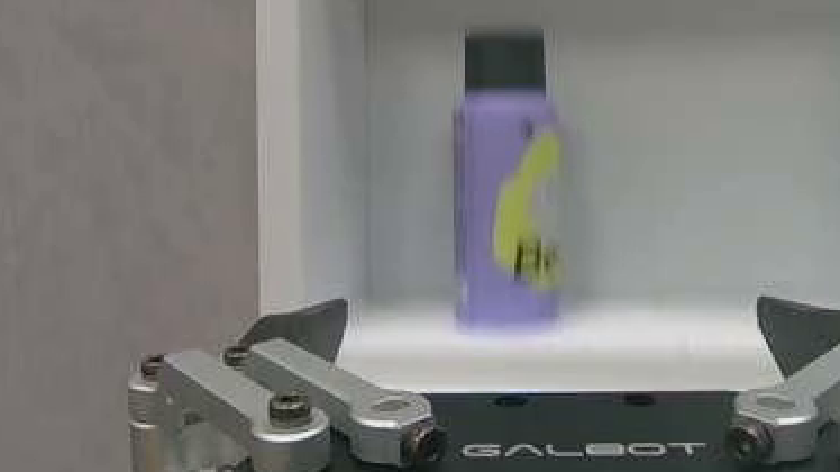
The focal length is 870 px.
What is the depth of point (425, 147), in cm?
39.0
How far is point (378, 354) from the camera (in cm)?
31.6
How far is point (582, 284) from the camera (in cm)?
38.1
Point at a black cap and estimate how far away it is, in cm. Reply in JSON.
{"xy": [501, 57], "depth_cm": 32.4}
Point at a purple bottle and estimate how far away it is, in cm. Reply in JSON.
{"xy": [508, 129], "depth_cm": 32.2}
